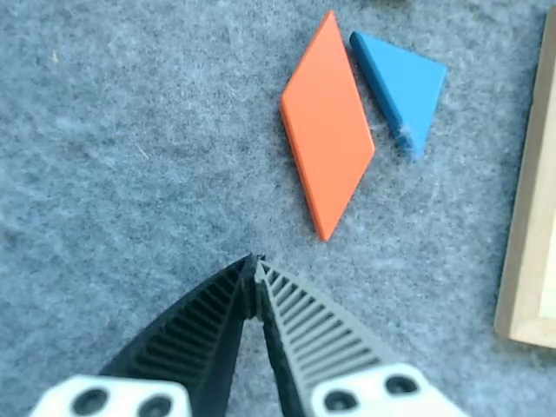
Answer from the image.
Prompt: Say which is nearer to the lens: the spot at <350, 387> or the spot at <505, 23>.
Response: the spot at <350, 387>

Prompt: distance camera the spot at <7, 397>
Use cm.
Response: 12.2 centimetres

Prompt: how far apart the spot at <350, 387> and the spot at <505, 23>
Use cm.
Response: 14.1 centimetres

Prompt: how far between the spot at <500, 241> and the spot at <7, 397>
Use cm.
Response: 17.2 centimetres

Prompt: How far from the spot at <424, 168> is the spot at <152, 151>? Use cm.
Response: 9.3 centimetres

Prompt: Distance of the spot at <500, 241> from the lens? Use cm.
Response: 14.0 centimetres

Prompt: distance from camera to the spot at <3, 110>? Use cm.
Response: 12.4 centimetres

